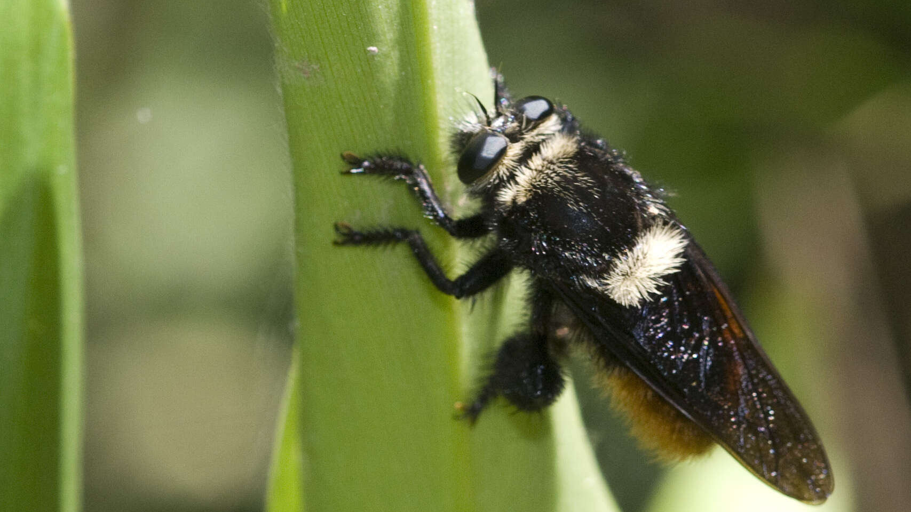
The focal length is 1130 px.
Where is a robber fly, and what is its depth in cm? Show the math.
Location: (605, 289)
Opposite edges: (343, 154), (824, 495)
Size in the image = √((824 - 343)² + (495 - 154)²) = 590 px
Actual size ≈ 2.9 cm
Depth = focal length · actual size / size in the image = 1130 · 2.9 / 590 = 5.6 cm
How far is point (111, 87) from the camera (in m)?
0.07
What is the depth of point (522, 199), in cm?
5.4
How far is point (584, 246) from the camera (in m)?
0.05
